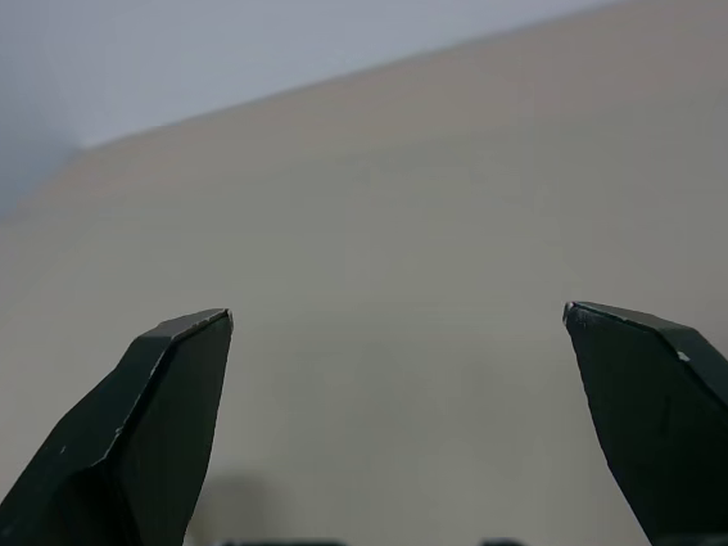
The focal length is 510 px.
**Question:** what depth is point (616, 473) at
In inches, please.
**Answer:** It's 3.4 in away.

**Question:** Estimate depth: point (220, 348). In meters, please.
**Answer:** The camera is 0.096 m from point (220, 348).

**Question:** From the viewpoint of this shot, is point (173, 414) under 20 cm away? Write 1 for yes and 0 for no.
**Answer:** 1

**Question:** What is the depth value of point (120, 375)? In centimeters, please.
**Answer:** I'd say 6.7 cm.

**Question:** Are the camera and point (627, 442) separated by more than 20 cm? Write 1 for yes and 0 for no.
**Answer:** 0

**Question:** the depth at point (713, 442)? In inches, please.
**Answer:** 2.6 in, roughly.

